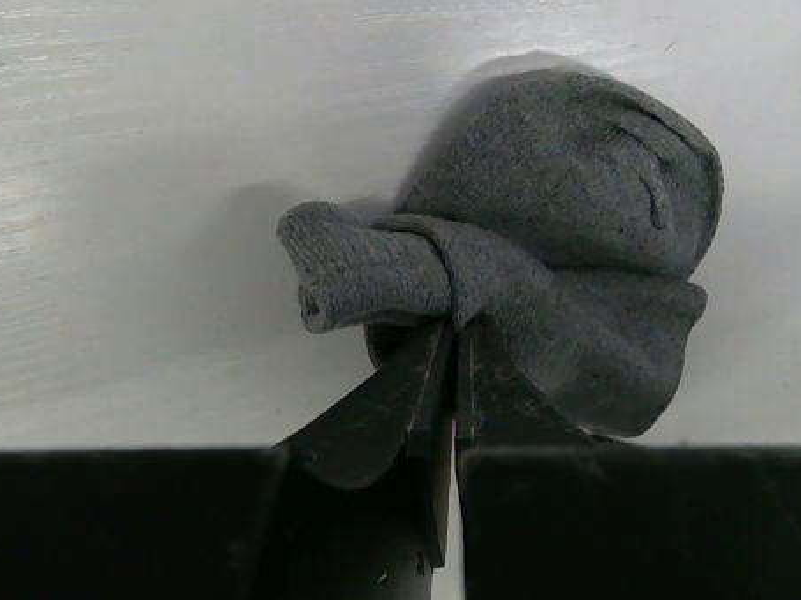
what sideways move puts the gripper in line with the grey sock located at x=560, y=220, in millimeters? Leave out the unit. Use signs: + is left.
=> -23
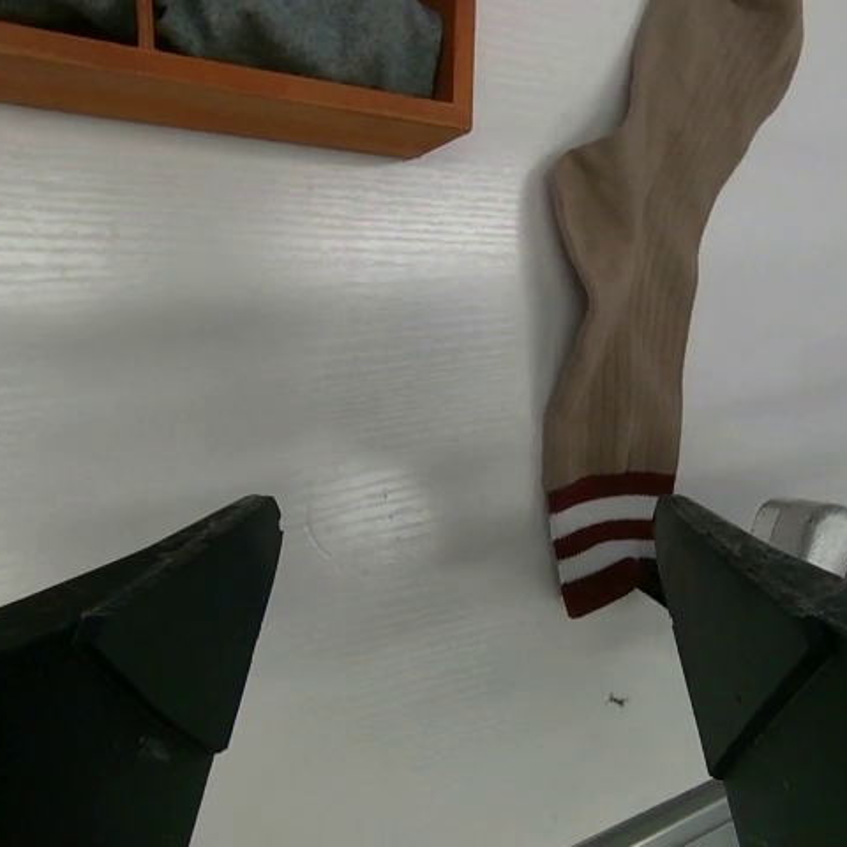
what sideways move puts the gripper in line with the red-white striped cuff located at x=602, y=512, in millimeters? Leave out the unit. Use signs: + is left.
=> -55
